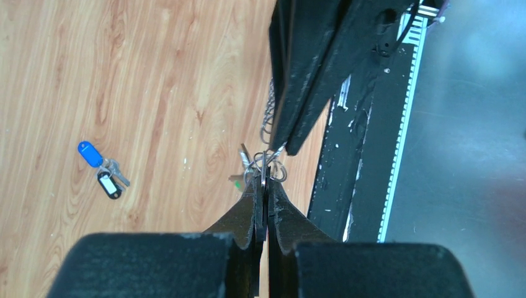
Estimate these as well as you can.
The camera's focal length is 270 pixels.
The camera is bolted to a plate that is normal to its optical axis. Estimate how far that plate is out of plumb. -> 88 degrees
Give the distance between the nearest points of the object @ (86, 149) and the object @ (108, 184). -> 1.1 cm
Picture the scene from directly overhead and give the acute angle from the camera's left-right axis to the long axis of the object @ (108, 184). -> 59 degrees
